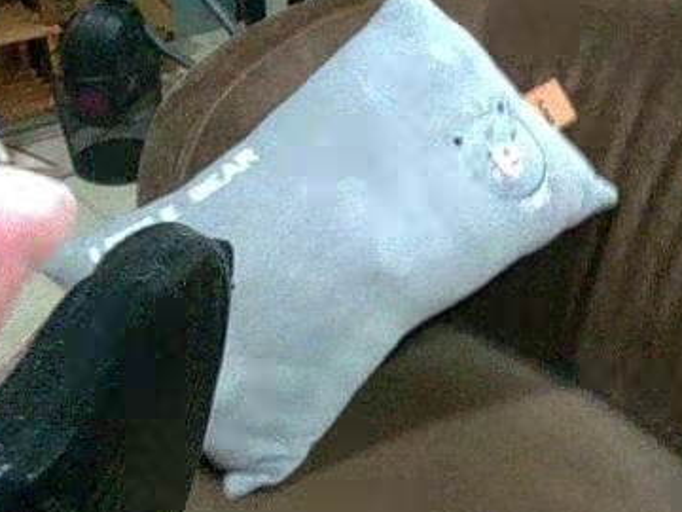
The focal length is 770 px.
Question: What's the distance to point 404,249 from the camera position (cm)?
Answer: Approximately 58.6 cm.

Question: What's the distance to point 305,190 from the camera position (cm)?
Answer: Approximately 58.9 cm.

Question: What's the distance to point 588,416 from the camera position (cm)?
Answer: Approximately 68.3 cm.

Question: What's the distance to point 610,86 from the camera position (cm)?
Answer: Approximately 65.1 cm.

Question: What's the distance to point 385,402 from the camera position (cm)?
Answer: Approximately 67.8 cm.

Question: What's the distance to point 673,129 from the camera position (cm)?
Answer: Approximately 61.7 cm.

Question: Estimate the distance between the camera and point 383,29. [cm]
Answer: Approximately 64.9 cm.

Question: distance from point 305,190 to point 610,86 (cm)?
Answer: Approximately 28.9 cm.

